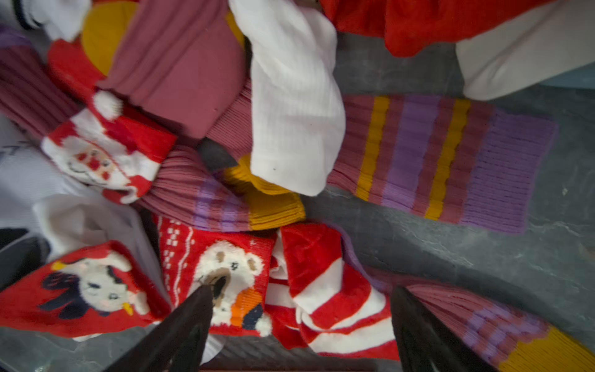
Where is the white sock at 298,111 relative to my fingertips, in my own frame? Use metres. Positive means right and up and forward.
(-0.001, 0.066, 0.073)

